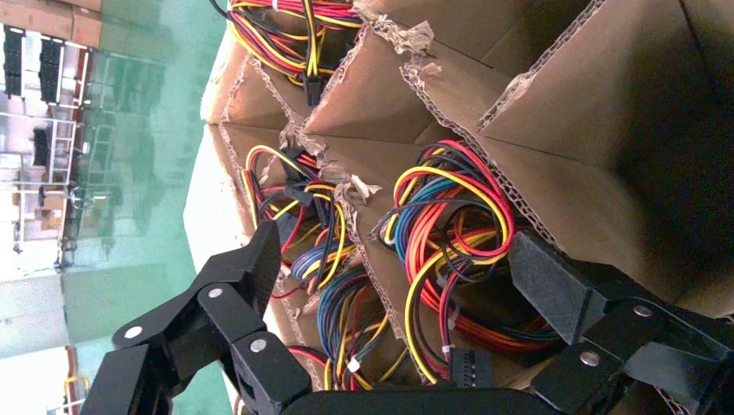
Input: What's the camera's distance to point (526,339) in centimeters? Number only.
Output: 19.0
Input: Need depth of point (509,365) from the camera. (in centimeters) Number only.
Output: 19.1
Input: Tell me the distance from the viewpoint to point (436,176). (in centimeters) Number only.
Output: 16.7
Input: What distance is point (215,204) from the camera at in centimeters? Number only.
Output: 31.3
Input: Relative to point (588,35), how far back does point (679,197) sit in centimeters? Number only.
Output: 14.8
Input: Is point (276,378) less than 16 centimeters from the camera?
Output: yep
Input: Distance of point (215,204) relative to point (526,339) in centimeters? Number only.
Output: 25.2
